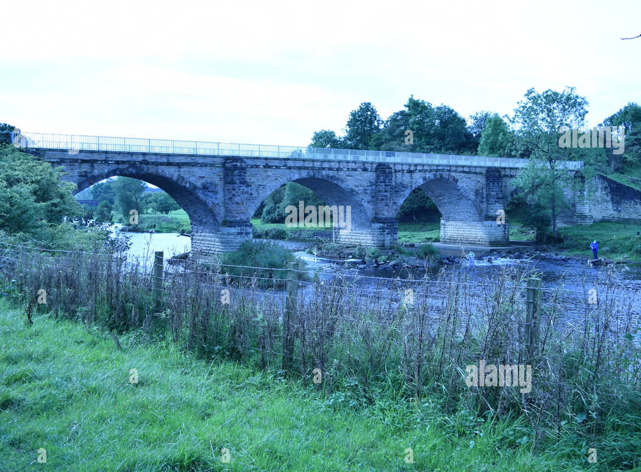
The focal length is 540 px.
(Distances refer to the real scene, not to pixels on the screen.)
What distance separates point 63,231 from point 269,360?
9891 mm

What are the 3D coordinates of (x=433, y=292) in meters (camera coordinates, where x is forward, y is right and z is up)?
(6.14, 1.29, -0.64)

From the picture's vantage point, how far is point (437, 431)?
14.4 feet

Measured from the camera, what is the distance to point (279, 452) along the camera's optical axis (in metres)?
3.87

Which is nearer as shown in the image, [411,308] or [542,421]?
[542,421]

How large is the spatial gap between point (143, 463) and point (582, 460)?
3124 mm

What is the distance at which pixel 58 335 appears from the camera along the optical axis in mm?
6480

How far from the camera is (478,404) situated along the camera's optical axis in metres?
4.56

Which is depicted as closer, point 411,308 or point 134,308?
point 411,308

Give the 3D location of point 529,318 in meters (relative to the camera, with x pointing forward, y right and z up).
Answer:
(4.61, 1.80, -0.71)

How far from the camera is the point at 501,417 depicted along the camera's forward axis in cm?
444

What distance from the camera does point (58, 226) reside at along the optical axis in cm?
1391

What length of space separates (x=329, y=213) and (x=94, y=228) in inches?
1061

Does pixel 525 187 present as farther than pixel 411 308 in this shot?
Yes

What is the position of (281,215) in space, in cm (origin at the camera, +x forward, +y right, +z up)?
(5269, -381, 197)

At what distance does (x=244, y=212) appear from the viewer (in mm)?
29776

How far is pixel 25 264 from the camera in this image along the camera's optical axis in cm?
853

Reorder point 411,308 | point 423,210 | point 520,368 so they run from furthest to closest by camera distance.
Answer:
1. point 423,210
2. point 411,308
3. point 520,368

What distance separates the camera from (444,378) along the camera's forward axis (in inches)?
192

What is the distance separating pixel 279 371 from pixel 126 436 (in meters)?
1.98

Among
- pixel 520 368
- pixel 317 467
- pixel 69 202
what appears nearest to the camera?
pixel 317 467

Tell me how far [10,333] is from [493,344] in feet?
18.0

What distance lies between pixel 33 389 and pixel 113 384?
2.20 feet
